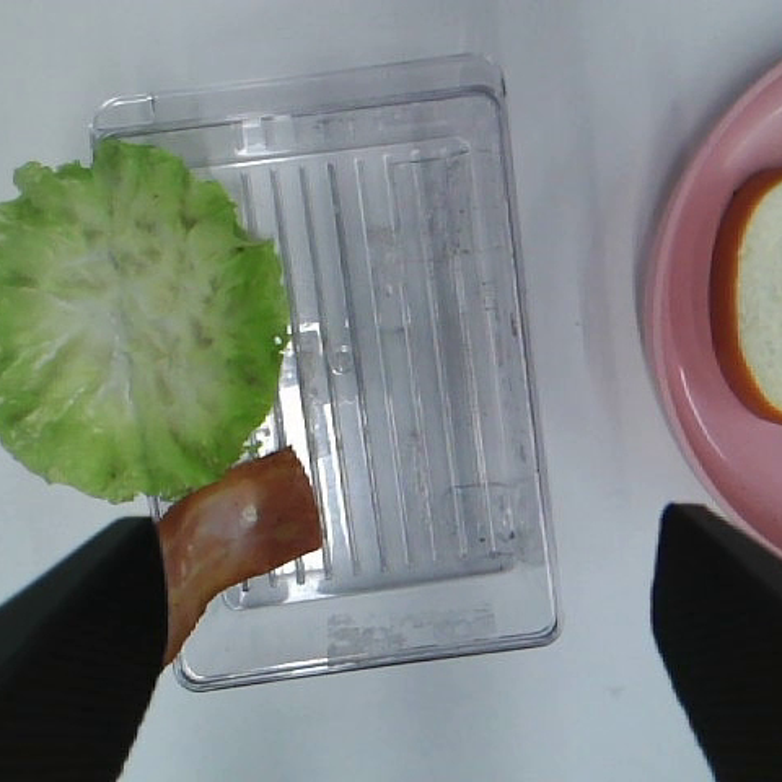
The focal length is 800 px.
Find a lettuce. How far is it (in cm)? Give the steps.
Position in the image: (116, 329)
Edges: (44, 477), (194, 176)
Apparent size = √((194 − 44)² + (477 − 176)²) = 336 px
True size ≈ 11.2 cm
Depth = focal length × true size ÷ apparent size = 800 × 11.2 ÷ 336 = 26.7 cm
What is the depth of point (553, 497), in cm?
32.1
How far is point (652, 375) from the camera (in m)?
0.318
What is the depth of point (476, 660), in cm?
32.6
